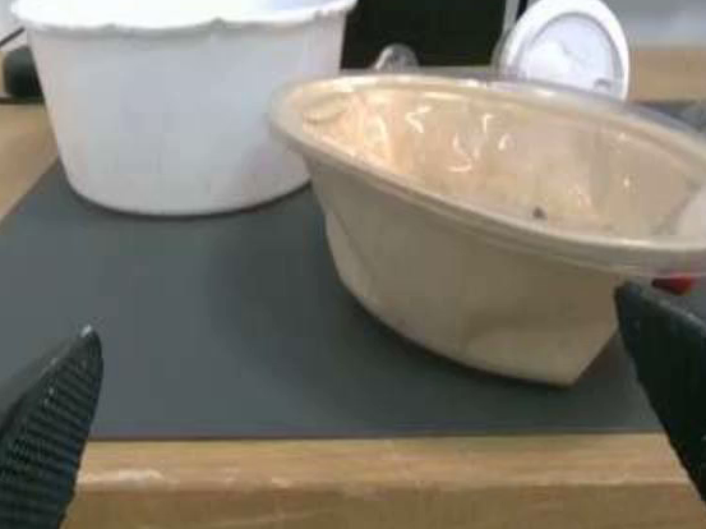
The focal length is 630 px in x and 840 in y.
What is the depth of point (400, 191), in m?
0.21
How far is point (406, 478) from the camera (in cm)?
21.6
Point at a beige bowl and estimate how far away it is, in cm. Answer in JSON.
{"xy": [488, 244], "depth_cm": 21.1}
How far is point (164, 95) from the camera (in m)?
0.35
